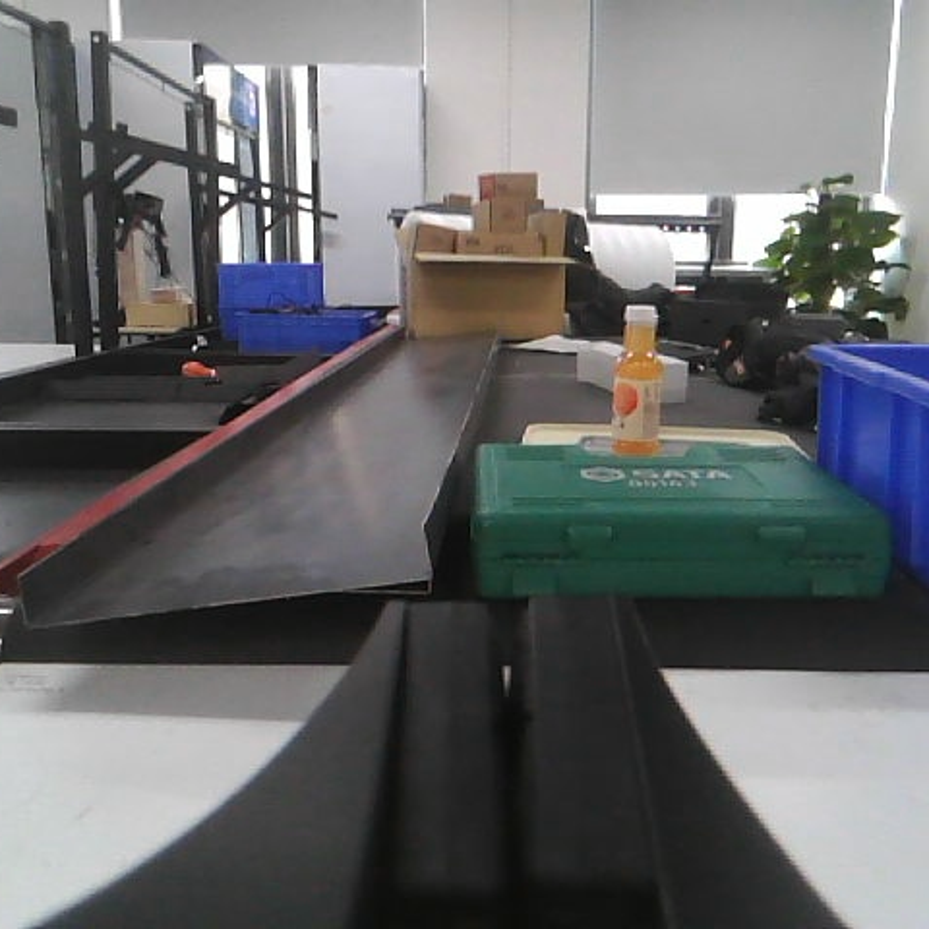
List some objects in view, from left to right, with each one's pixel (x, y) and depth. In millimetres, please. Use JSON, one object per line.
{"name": "cardboard box", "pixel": [434, 239], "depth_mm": 2755}
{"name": "cardboard box", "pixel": [504, 213], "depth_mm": 2768}
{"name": "cardboard box", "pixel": [508, 297], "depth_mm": 2736}
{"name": "cardboard box", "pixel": [511, 244], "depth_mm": 2754}
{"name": "orange juice bottle", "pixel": [639, 372], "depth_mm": 1224}
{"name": "green plastic toolbox", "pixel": [688, 519], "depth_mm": 771}

